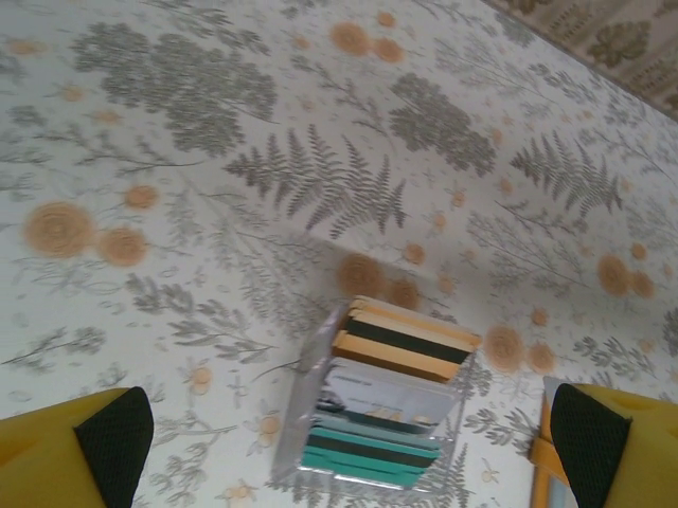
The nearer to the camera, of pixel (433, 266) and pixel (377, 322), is pixel (377, 322).
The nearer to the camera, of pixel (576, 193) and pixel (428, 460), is pixel (428, 460).
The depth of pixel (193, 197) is 31cm.
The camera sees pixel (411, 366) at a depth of 28cm.
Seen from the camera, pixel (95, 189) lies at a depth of 29cm.
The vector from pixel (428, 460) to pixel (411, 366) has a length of 6cm.
